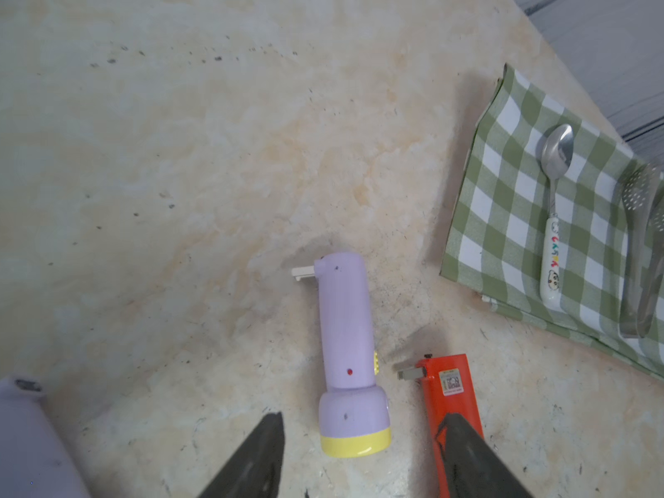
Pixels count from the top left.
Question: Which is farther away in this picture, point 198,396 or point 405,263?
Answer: point 405,263

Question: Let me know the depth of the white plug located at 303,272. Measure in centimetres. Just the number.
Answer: 20.3

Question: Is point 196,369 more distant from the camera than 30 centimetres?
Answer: no

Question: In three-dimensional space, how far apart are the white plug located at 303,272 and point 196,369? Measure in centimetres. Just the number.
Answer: 9.1

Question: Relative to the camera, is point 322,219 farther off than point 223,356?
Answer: yes

